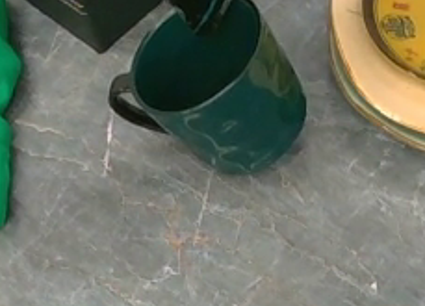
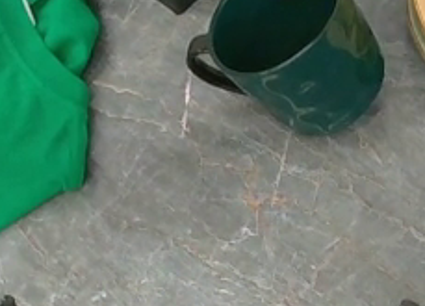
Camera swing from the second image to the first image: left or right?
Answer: Right.
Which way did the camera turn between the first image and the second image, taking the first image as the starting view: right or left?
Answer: Left.
